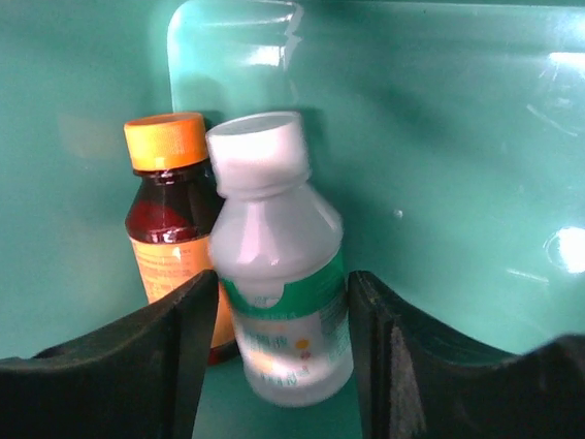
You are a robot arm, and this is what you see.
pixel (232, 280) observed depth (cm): 12
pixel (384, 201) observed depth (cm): 15
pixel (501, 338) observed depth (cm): 15
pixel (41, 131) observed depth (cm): 12
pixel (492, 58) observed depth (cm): 12
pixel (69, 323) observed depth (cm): 15
